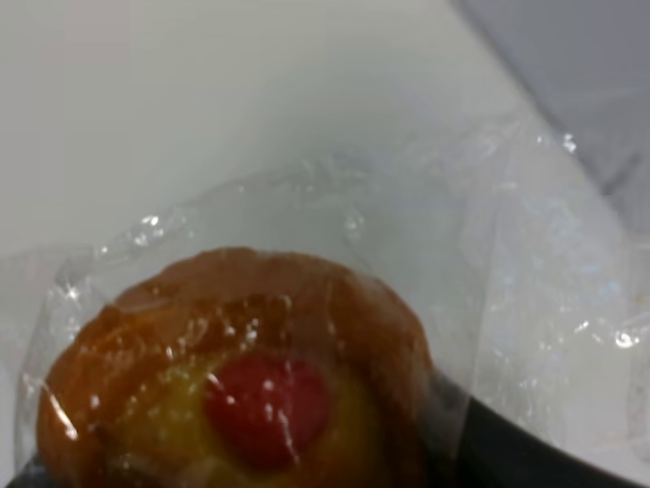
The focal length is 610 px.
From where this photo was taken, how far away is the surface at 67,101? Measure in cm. 41.6 centimetres.
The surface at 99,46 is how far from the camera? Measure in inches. 17.3 inches.
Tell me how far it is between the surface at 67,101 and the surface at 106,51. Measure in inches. 2.0 inches.
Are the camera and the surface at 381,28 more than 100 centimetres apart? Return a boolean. False
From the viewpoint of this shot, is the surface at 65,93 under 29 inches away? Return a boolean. True
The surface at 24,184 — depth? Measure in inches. 15.3 inches.
